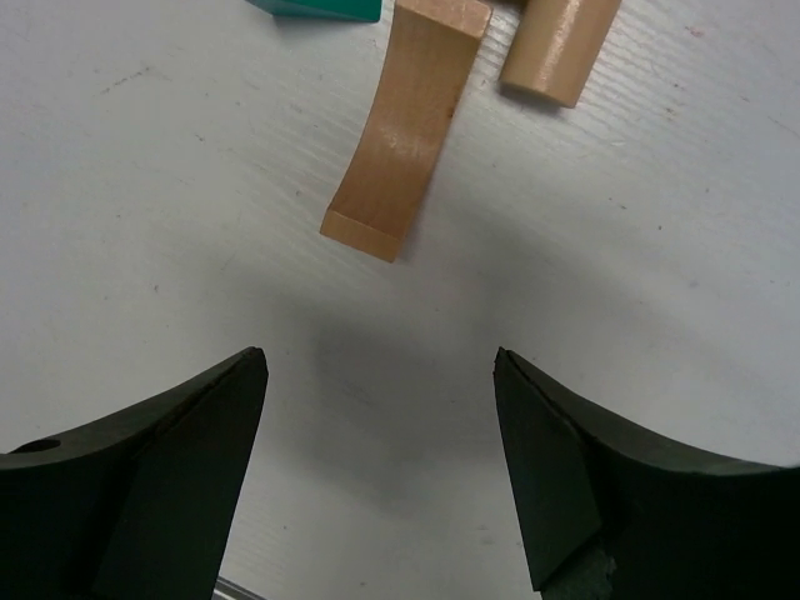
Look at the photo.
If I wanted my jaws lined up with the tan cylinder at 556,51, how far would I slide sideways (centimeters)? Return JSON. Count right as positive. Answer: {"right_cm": 4.7}
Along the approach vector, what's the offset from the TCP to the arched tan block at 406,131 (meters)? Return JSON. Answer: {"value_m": 0.056}
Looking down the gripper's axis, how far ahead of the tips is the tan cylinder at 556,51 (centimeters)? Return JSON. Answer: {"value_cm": 5.2}
